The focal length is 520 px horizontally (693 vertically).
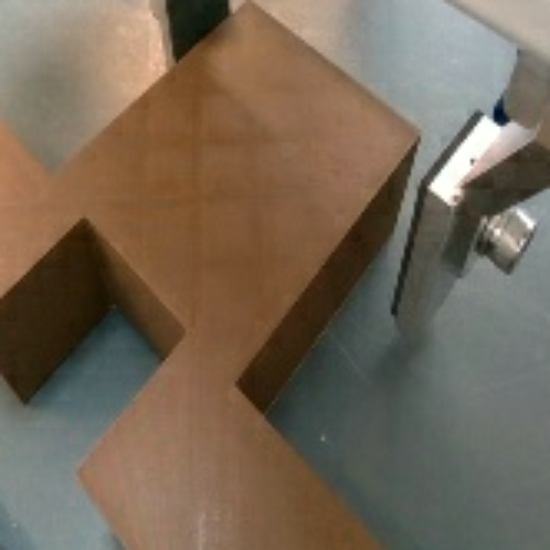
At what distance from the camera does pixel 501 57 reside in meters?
0.19

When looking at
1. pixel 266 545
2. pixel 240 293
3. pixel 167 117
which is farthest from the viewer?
pixel 167 117

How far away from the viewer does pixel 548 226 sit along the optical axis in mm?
160

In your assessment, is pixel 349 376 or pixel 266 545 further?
pixel 349 376

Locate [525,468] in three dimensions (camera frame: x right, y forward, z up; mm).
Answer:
(63, 129, -37)

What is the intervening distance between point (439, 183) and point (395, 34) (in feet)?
0.33

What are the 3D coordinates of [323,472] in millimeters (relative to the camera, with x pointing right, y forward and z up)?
(12, 127, -37)

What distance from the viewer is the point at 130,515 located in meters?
0.09

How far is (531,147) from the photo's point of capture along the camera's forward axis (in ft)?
0.31

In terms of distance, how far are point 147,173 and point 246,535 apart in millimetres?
68

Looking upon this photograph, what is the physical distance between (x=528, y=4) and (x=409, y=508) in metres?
0.09

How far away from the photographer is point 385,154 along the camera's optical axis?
129mm

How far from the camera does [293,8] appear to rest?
19.9 cm

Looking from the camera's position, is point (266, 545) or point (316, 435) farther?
point (316, 435)

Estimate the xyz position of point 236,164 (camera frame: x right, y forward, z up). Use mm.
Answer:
(-9, 127, 20)

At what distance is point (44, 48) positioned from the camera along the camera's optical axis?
0.19m

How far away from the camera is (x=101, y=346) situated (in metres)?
0.14

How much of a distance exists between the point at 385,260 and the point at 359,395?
3.4 cm

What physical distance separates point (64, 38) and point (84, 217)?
95 millimetres

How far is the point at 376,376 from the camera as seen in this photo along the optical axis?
13.8cm

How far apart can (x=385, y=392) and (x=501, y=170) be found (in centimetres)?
5.4

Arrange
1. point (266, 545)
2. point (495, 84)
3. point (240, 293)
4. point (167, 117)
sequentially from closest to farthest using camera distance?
point (266, 545), point (240, 293), point (167, 117), point (495, 84)

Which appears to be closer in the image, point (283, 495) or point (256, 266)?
point (283, 495)
